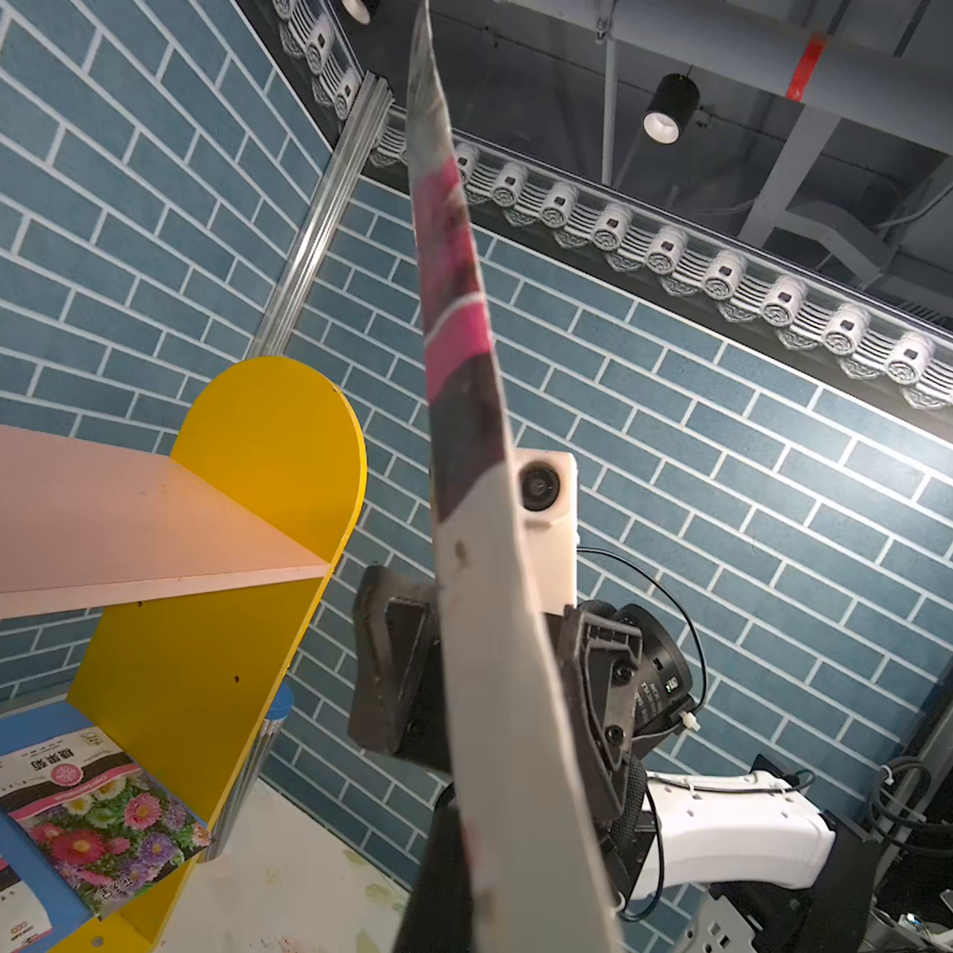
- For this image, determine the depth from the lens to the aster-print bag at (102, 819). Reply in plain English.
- The z-distance from the camera to the aster-print bag at (102, 819) is 45.6 cm.
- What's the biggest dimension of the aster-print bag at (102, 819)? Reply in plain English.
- At full length, the aster-print bag at (102, 819) measures close to 16.5 cm.
